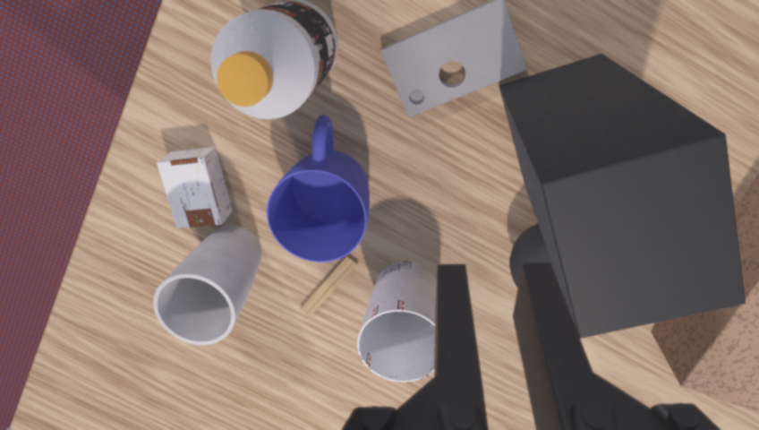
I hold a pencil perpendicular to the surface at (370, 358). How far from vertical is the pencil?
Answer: Roughly 88°.
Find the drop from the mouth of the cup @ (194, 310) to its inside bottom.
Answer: Roughly 98 mm.
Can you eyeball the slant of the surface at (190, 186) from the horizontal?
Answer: Roughly 0°.
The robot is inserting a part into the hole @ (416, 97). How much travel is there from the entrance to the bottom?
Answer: Roughly 3 mm.
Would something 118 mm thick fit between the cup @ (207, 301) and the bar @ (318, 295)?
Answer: No.
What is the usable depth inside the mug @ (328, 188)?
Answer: Roughly 61 mm.
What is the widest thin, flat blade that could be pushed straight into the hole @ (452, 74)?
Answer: Roughly 20 mm.
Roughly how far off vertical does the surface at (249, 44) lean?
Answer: Roughly 37°.
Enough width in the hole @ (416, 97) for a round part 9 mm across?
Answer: Yes.
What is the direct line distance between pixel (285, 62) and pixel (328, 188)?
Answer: Roughly 167 mm.
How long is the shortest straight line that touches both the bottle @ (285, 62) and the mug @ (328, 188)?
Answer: Roughly 19 mm.
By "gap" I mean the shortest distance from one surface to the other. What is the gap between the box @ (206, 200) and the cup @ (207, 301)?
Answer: Roughly 11 mm.
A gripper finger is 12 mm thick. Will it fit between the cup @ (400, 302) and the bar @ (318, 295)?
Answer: Yes.
